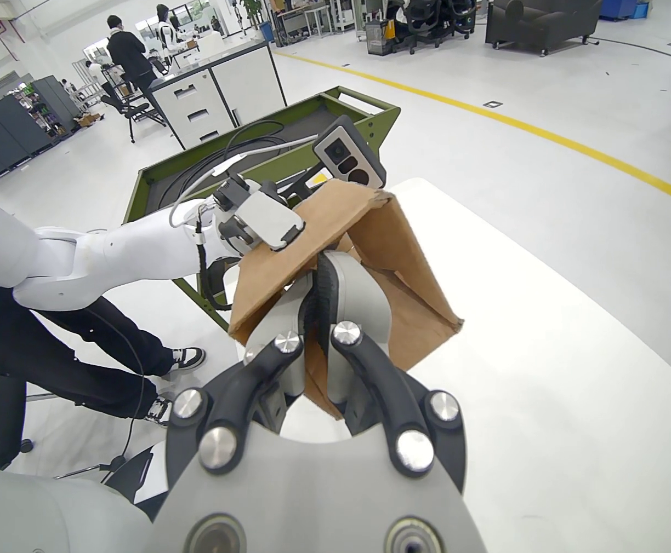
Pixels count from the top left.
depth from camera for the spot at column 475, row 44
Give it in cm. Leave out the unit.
309.9
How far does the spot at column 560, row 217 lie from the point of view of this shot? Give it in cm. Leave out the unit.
129.5
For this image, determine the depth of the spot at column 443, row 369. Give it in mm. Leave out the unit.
419
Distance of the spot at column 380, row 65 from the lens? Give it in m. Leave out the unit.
3.344
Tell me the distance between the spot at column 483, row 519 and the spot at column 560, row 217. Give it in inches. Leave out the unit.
58.8
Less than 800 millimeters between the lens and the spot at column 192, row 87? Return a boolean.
false
